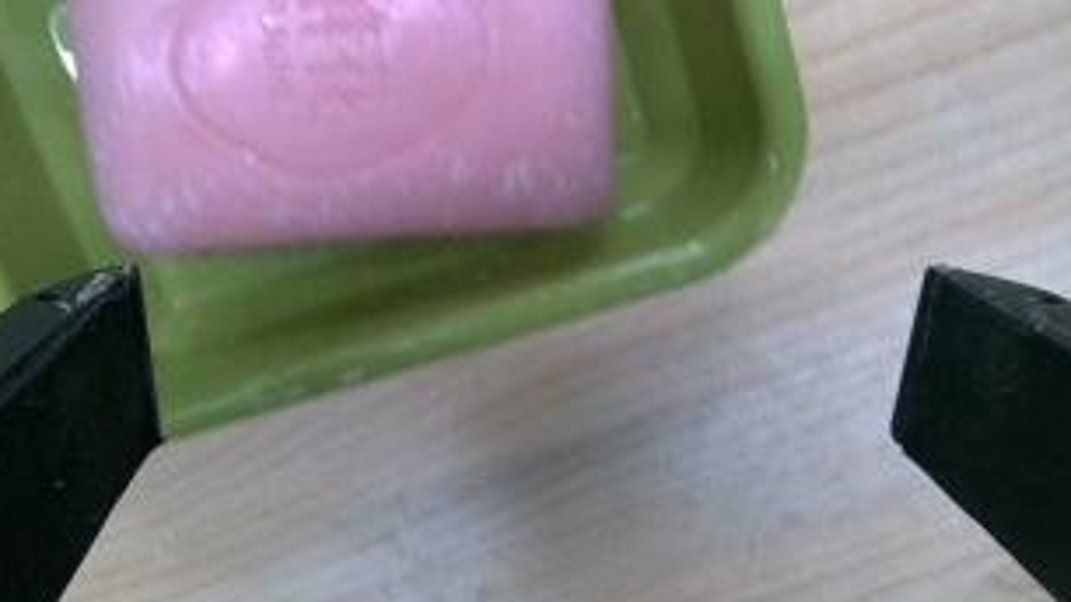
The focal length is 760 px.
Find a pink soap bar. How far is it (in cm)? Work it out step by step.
Pixel: (341, 47)
Opposite edges: (77, 69), (611, 32)
Size in the image = sqrt((611 - 77)^2 + (69 - 32)^2) = 535 px
Actual size: about 7.5 cm
Distance from the camera = focal length * actual size / size in the image = 760 * 7.5 / 535 = 10.7 cm
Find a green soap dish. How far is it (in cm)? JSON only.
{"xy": [733, 159], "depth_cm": 11.4}
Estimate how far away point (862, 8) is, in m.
0.137
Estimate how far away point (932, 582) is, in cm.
16.2
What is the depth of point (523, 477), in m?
0.162
